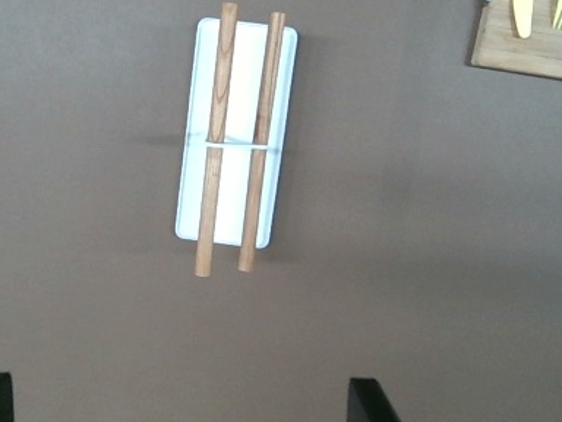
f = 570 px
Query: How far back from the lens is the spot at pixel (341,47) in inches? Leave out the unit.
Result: 24
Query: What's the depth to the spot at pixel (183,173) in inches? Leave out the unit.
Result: 24
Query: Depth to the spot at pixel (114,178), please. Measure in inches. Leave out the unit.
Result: 25
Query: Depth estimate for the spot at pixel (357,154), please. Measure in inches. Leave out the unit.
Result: 25
